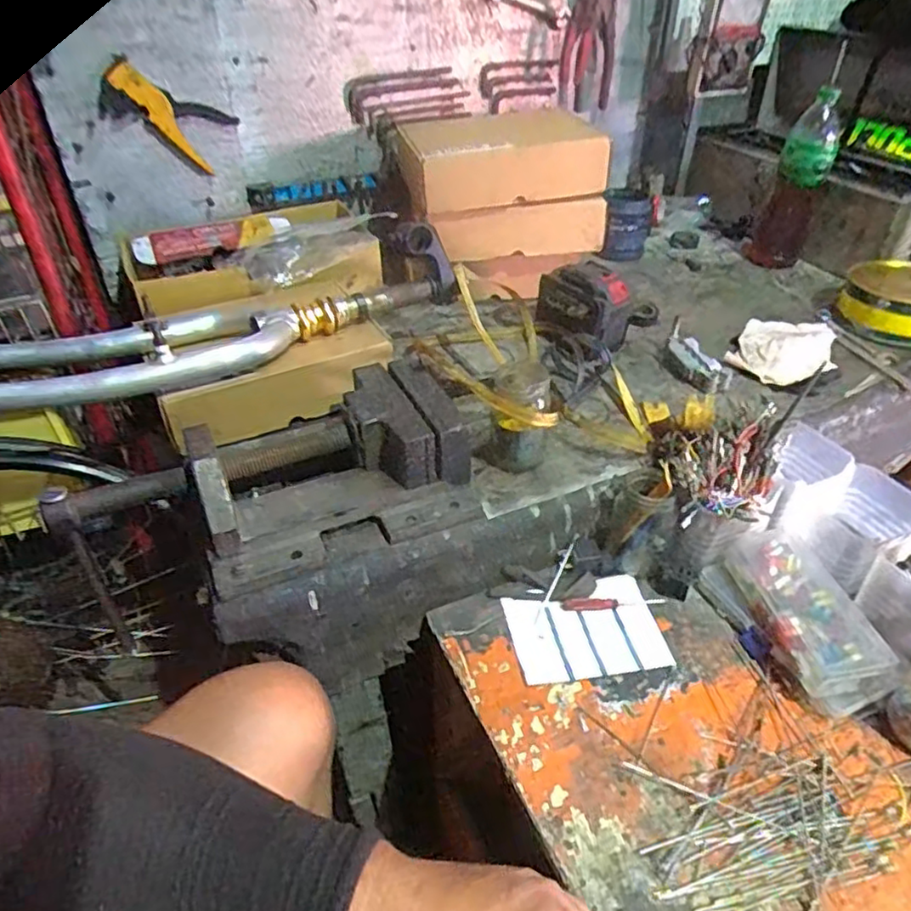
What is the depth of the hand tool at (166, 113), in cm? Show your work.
Edges: (112, 59), (237, 126)
Actual size parallel to the image plane ≈ 20.0 cm
Apparent size = √((237 - 112)² + (126 - 59)²) = 142 px
Focal length ≈ 650 px
Depth = focal length · actual size / apparent size = 650 · 20.0 / 142 = 91.5 cm
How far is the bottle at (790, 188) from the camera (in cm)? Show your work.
Edges: (834, 87), (766, 268)
Actual size parallel to the image plane ≈ 32.0 cm
Apparent size = √((834 - 766)² + (268 - 87)²) = 193 px
Depth = focal length · actual size / apparent size = 650 · 32.0 / 193 = 107.8 cm
